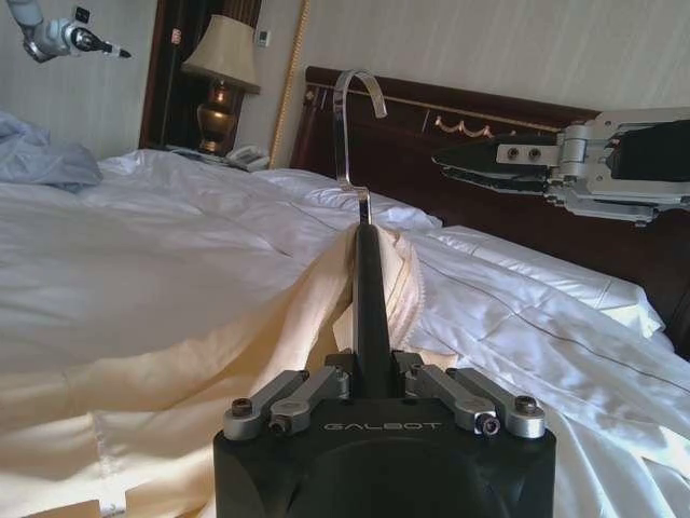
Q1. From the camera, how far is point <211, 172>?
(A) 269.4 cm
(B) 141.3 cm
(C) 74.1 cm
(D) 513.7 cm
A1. (B) 141.3 cm

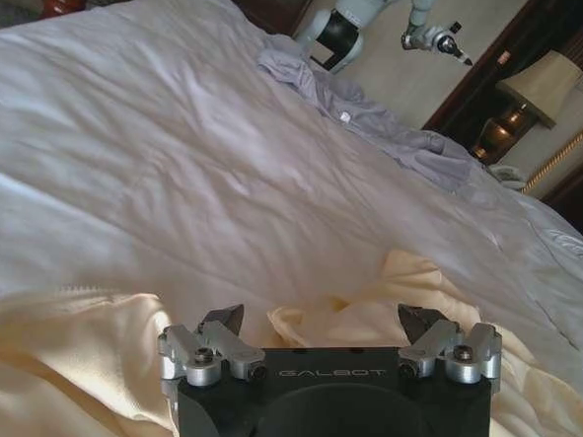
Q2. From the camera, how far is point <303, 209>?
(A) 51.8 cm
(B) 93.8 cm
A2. (A) 51.8 cm

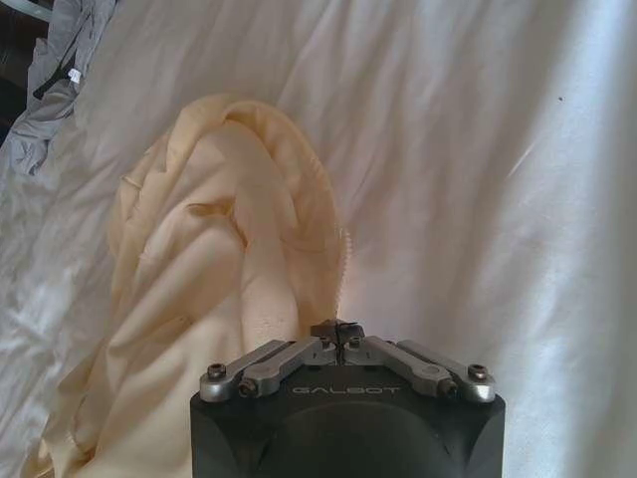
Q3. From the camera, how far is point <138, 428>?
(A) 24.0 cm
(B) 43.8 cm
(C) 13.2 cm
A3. (A) 24.0 cm

